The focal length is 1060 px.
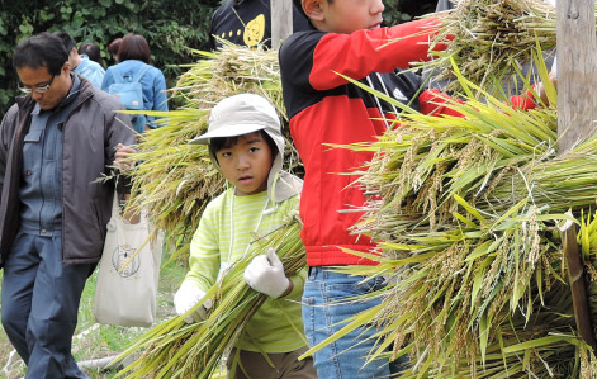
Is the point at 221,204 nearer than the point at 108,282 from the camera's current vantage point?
Yes

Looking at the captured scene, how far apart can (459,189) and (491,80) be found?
0.97 ft

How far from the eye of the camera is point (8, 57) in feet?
43.4

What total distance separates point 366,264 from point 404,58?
536 millimetres

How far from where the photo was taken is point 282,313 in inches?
129

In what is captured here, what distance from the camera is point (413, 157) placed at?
82.3 inches

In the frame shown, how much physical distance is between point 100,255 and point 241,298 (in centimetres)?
212

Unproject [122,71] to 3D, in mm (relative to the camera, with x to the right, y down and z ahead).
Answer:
(-1234, -829, 7469)

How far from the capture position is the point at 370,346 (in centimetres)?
262

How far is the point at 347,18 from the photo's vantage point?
2.64 m

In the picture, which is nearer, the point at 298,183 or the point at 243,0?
the point at 298,183

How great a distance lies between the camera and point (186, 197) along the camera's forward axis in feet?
12.2

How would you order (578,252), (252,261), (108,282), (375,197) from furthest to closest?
1. (108,282)
2. (252,261)
3. (375,197)
4. (578,252)

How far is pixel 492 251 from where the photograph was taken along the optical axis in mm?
1926

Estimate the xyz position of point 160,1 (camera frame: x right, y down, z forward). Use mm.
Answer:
(-1661, -2260, 12745)

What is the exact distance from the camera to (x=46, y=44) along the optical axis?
5025 millimetres

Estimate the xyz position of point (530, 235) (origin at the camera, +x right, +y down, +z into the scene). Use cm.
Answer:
(42, 8, 188)

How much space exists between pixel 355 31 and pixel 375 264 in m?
0.58

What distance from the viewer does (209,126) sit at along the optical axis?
3.22m

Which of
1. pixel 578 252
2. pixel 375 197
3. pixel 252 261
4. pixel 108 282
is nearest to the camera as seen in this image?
pixel 578 252

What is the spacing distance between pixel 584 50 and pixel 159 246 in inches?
129

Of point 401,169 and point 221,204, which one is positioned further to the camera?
point 221,204

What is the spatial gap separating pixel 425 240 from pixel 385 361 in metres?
0.63
